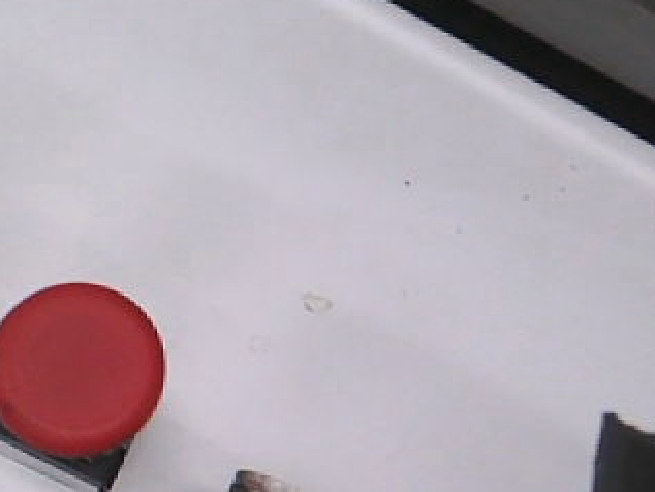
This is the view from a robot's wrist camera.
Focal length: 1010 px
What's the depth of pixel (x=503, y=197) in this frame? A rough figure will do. ~0.35 m
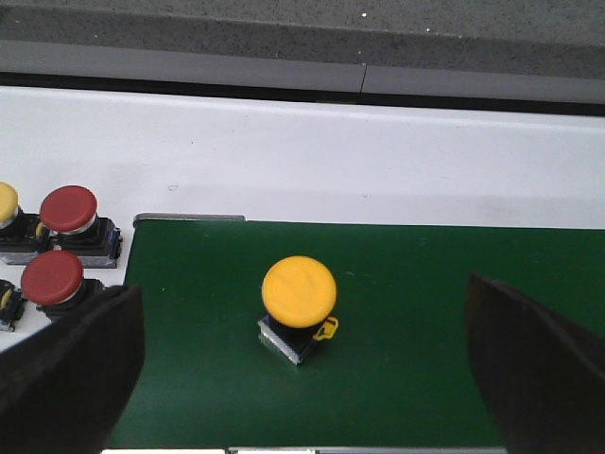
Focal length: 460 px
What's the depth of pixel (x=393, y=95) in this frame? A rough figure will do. ~0.50 m
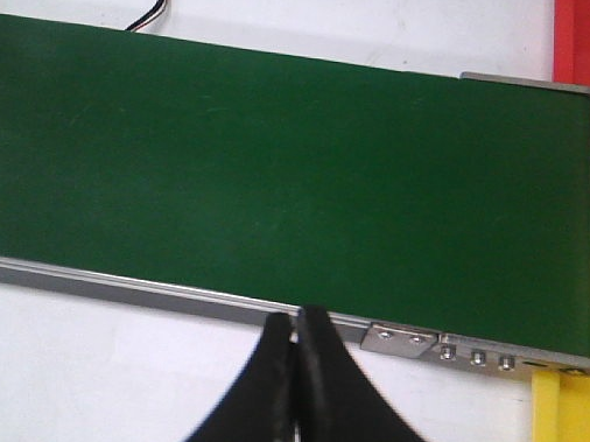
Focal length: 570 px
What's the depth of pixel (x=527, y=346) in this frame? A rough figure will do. ~0.28 m
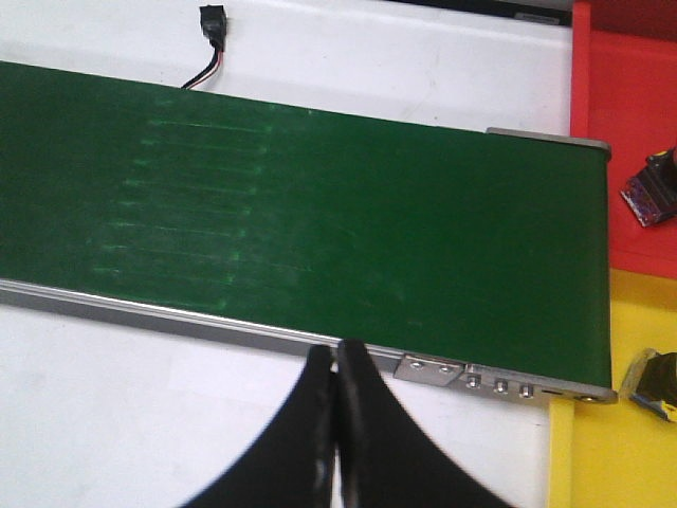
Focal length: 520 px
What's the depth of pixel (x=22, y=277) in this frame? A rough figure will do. ~0.30 m
